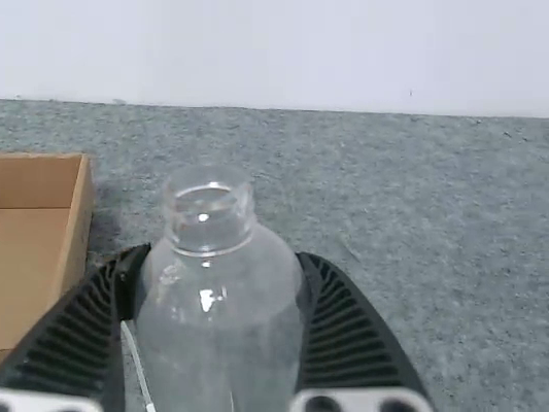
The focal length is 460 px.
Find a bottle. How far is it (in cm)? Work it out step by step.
Position in the image: (222, 299)
Edge pixels: (137, 288), (307, 288)
Span in the image = 307 - 137 = 170 px
Physical span ~ 4.1 cm
Depth = focal length * physical span / span in the image = 460 * 4.1 / 170 = 11.1 cm
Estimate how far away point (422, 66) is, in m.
0.445
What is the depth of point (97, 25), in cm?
42.7
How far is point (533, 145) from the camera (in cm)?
42.6
